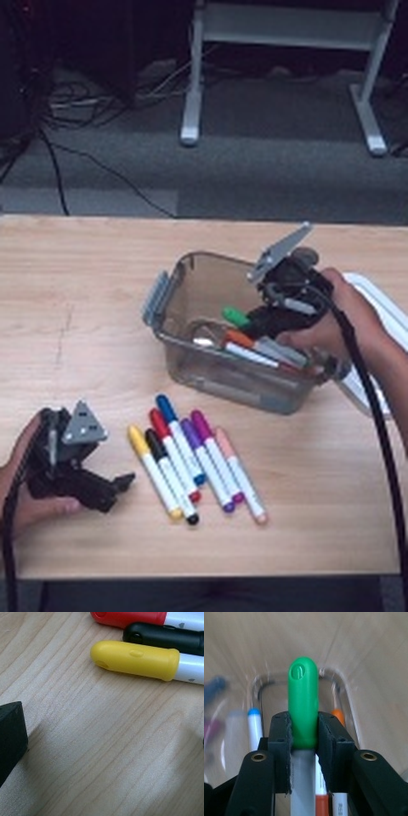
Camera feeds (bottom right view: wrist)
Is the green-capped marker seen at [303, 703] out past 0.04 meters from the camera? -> yep
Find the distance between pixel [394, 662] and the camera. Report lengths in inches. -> 10.3 inches
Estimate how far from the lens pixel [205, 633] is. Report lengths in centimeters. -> 24.0 centimeters
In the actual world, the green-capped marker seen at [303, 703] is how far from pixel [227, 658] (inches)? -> 7.2 inches
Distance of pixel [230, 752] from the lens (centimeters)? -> 20.6 centimeters
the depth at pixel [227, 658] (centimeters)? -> 23.5 centimeters
